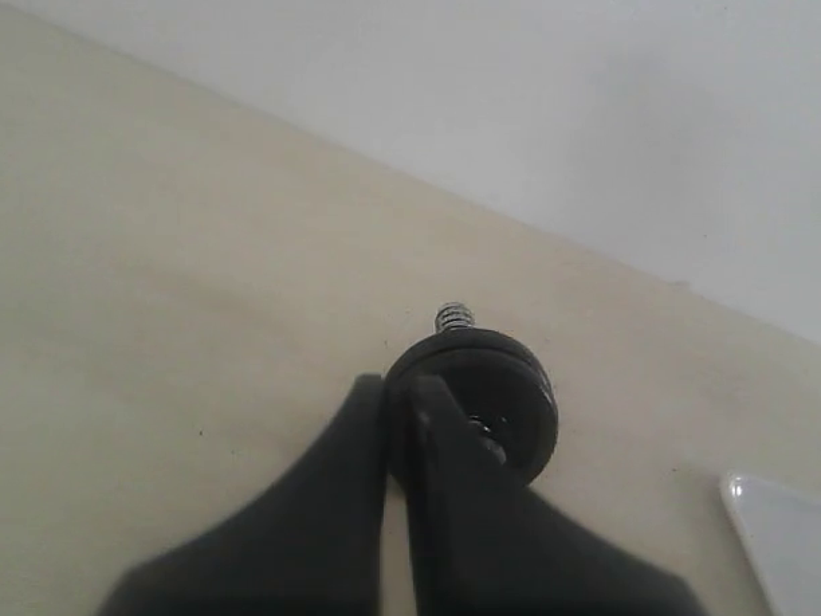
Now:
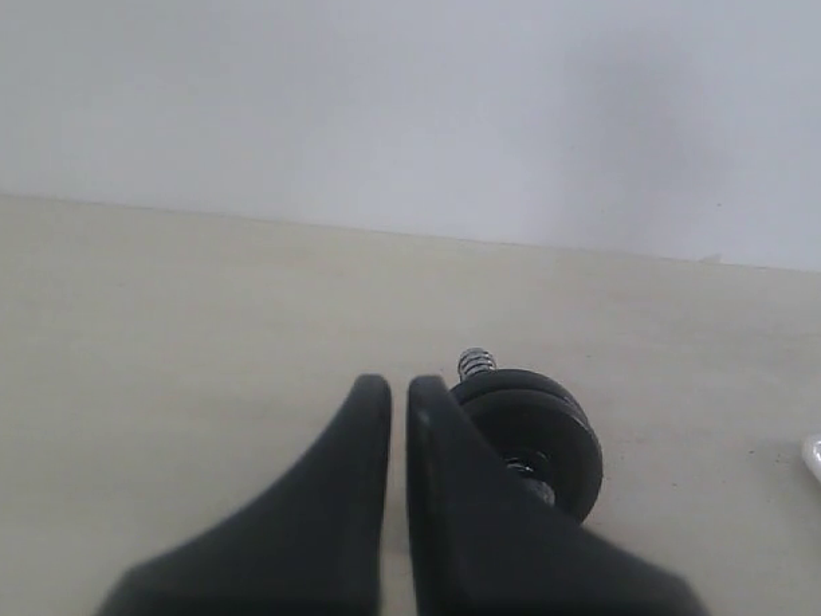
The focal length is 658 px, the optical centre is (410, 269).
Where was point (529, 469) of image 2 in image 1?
[487, 429]
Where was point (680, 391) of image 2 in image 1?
[624, 396]
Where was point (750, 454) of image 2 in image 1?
[673, 470]
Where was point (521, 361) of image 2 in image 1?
[486, 325]
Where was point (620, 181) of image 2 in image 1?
[623, 185]
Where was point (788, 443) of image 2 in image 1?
[707, 471]
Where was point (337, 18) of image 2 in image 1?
out of view
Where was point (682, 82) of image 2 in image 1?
[715, 107]
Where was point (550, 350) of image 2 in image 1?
[515, 323]
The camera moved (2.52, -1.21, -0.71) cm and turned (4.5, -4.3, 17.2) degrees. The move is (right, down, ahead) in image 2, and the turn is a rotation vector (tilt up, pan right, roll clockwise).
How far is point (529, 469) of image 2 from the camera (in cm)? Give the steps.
In image 1: (487, 429)
Lens distortion: small
With the camera's turn undone = (487, 429) rotated by (-4.5, 4.3, -17.2) degrees = (593, 448)
Disparity in x = 593 − 529 = 64 px
Pixels from centre = 593 − 410 = 183 px
Depth = (focal length × move right − pixels from centre × move ahead) ÷ disparity = (658 × 2.52 − 183 × (-0.71)) ÷ 64 = (1658.16 − (-129.93)) ÷ 64 = 1788.09 ÷ 64 = 27.9 cm
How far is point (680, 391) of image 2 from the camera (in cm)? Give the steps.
In image 1: (624, 396)
Lens distortion: small
With the camera's turn undone = (624, 396) rotated by (-4.5, 4.3, -17.2) degrees = (721, 374)
Disparity in x = 721 − 680 = 41 px
Pixels from centre = 721 − 410 = 311 px
Depth = (focal length × move right − pixels from centre × move ahead) ÷ disparity = (658 × 2.52 − 311 × (-0.71)) ÷ 41 = (1658.16 − (-220.81)) ÷ 41 = 1878.97 ÷ 41 = 45.8 cm
